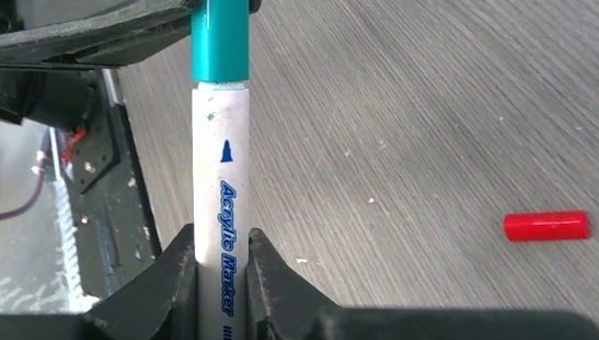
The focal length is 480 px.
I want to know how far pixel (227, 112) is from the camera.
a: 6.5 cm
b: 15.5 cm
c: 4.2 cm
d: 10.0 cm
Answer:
d
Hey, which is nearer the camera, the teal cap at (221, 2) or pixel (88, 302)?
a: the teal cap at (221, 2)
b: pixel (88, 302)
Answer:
a
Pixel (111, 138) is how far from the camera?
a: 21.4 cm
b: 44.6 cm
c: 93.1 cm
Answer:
b
